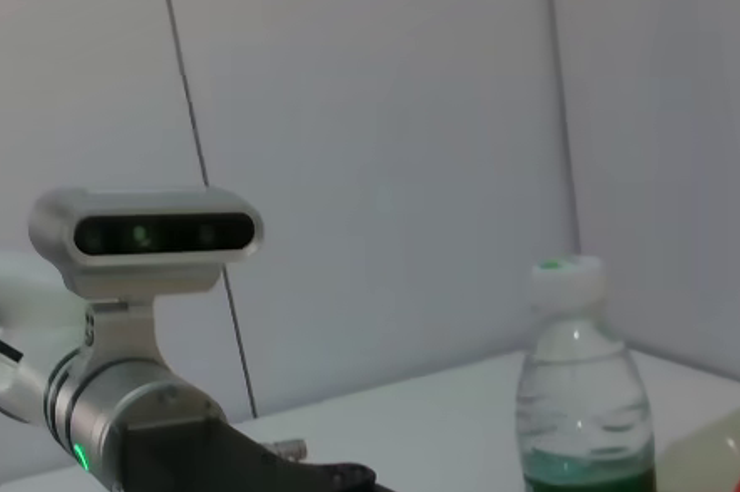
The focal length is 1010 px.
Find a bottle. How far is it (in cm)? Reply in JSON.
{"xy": [590, 471], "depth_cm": 44.7}
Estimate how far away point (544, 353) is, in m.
0.456
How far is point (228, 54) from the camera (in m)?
0.860
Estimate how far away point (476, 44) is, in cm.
90.7
